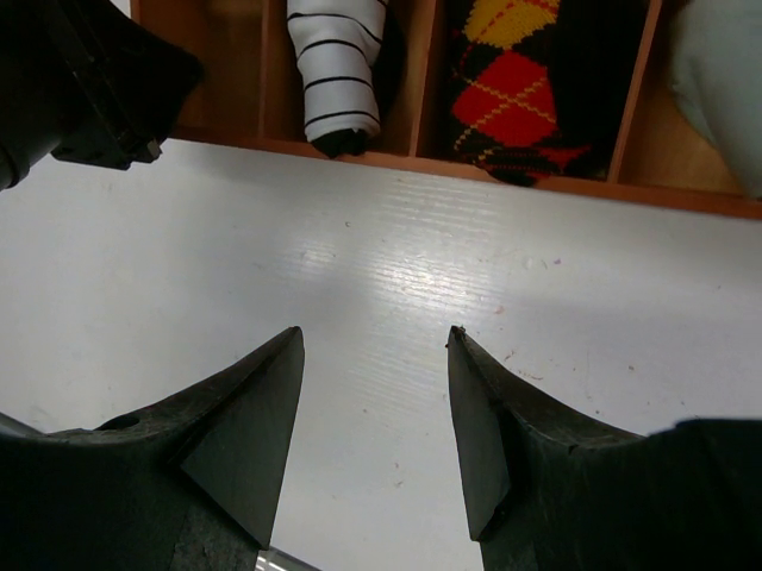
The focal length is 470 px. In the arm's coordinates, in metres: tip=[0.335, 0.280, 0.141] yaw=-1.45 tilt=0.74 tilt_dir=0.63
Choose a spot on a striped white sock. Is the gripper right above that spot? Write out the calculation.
Striped white sock: at (337, 35)
Spot straight below the gripper: (474, 266)
Gap right in the picture ≈ -0.052 m
Gap up in the picture ≈ 0.110 m
Picture right, in the arm's axes = (cos(yaw), sin(yaw)) = (cos(-1.45), sin(-1.45)) = (0.121, -0.993)
Picture up, in the arm's axes = (-sin(yaw), cos(yaw)) = (0.993, 0.121)
Move = gap right · picture right + gap up · picture up = -0.052 · (0.121, -0.993) + 0.110 · (0.993, 0.121) = (0.103, 0.065) m
Goal = tip + move = (0.335, 0.280) + (0.103, 0.065) = (0.438, 0.345) m
Distance to move = √(0.103² + 0.065²) = 0.122 m
Lined up (within 0.02 m)? 0.122 ≥ 0.02, so no
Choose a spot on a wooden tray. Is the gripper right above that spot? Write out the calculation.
Wooden tray: at (247, 106)
Spot straight below the gripper: (474, 266)
Gap right in the picture ≈ -0.143 m
Gap up in the picture ≈ 0.090 m
Picture right, in the arm's axes = (cos(yaw), sin(yaw)) = (cos(-1.45), sin(-1.45)) = (0.121, -0.993)
Picture up, in the arm's axes = (-sin(yaw), cos(yaw)) = (0.993, 0.121)
Move = gap right · picture right + gap up · picture up = -0.143 · (0.121, -0.993) + 0.090 · (0.993, 0.121) = (0.072, 0.153) m
Goal = tip + move = (0.335, 0.280) + (0.072, 0.153) = (0.407, 0.433) m
Distance to move = √(0.072² + 0.153²) = 0.169 m
Lined up (within 0.02 m)? 0.169 ≥ 0.02, so no
